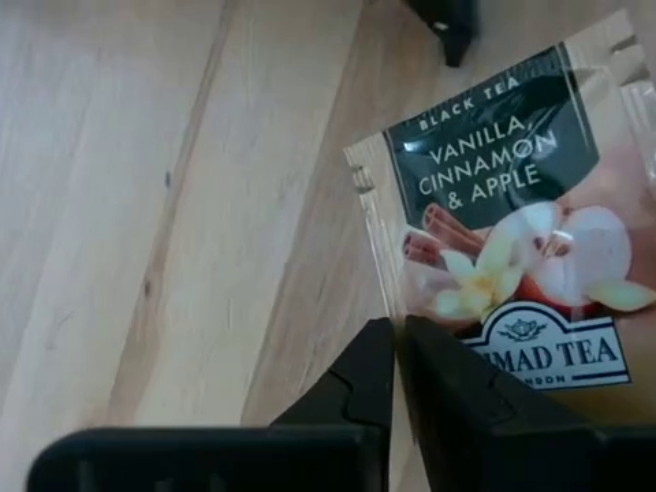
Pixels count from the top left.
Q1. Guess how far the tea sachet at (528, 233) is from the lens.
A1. Close to 9.8 centimetres.

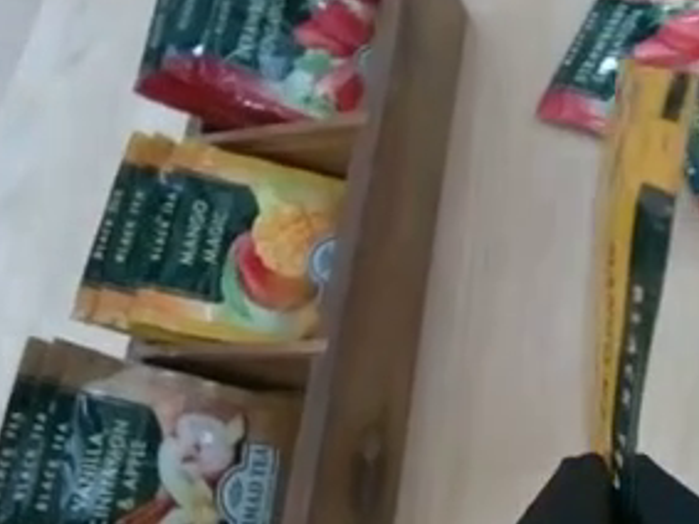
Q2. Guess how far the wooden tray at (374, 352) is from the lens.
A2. Close to 24.8 centimetres.

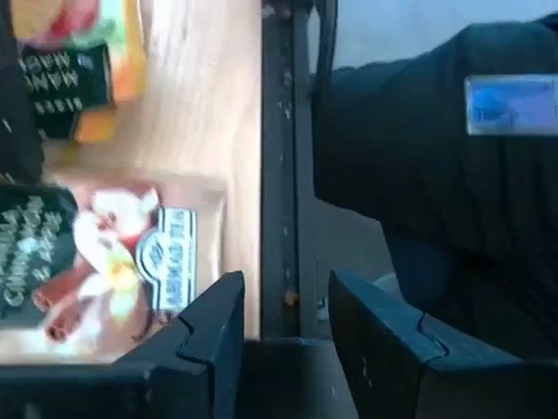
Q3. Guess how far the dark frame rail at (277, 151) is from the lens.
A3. Close to 14.0 centimetres.

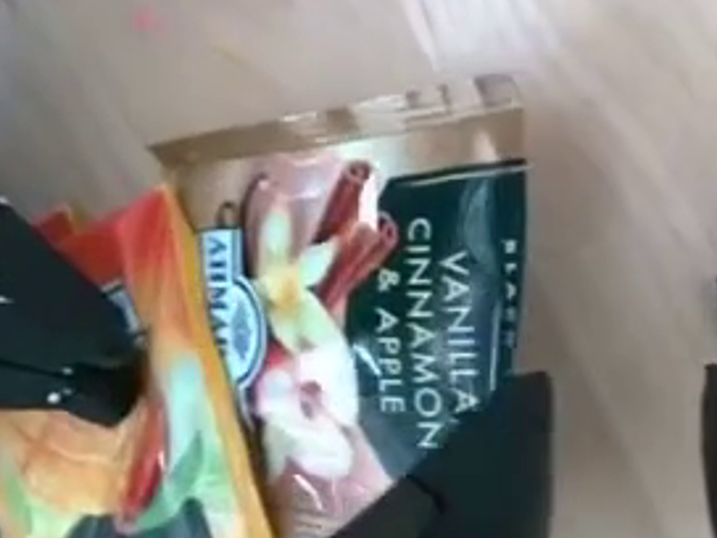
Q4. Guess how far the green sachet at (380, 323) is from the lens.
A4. Close to 12.8 centimetres.

